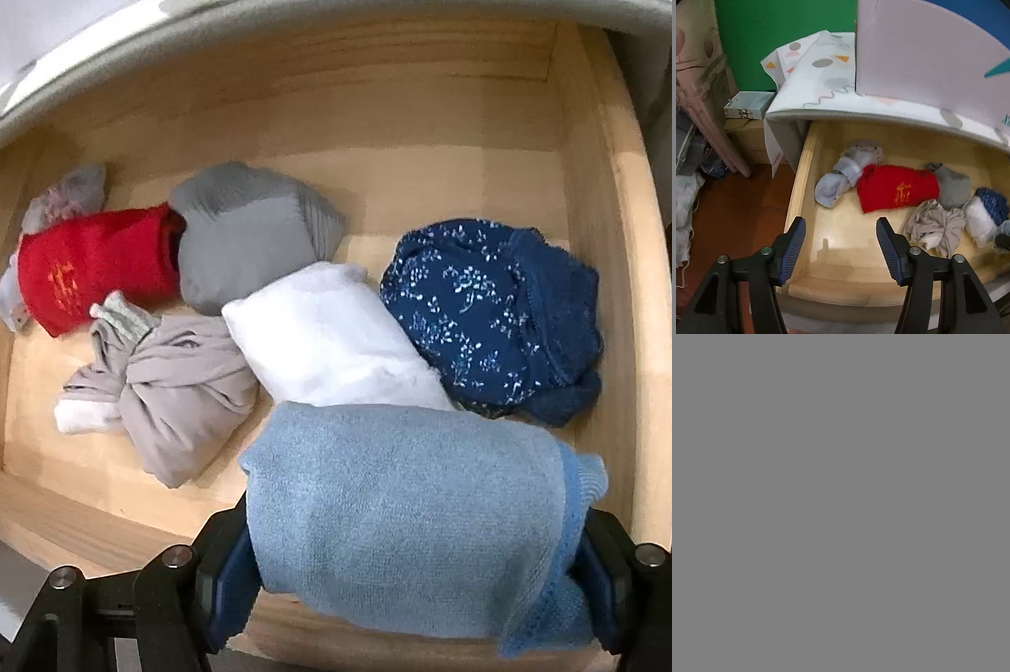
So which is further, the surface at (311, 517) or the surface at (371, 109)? The surface at (371, 109)
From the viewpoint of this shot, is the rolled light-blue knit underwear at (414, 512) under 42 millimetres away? No
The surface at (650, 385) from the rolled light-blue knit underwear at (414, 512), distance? 84 millimetres
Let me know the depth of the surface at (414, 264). 188 millimetres
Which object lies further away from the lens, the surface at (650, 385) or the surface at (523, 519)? The surface at (650, 385)
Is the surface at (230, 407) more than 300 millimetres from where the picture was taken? No
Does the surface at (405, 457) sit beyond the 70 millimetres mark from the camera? Yes
